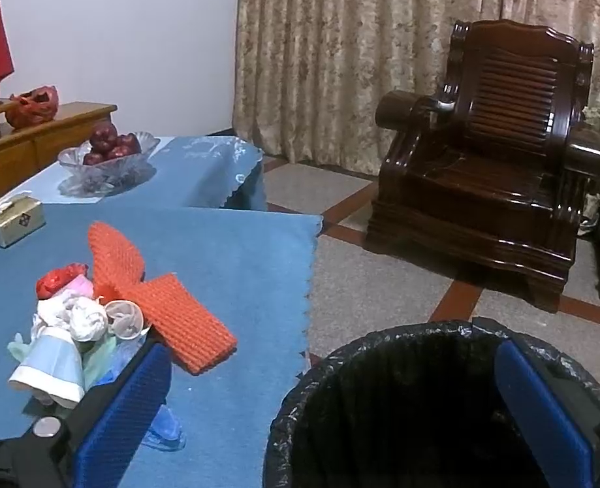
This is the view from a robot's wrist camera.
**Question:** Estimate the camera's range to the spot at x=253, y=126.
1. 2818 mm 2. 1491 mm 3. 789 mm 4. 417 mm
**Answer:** 1

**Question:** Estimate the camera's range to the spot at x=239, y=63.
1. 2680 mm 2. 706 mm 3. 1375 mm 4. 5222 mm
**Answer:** 1

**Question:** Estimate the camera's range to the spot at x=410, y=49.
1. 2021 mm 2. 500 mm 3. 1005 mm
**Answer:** 1

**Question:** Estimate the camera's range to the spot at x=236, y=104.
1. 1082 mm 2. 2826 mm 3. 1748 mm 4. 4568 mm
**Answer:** 2

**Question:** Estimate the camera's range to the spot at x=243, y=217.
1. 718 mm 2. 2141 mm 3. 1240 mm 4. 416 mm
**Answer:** 1

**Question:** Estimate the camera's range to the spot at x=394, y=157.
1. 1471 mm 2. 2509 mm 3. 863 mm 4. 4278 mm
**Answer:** 1

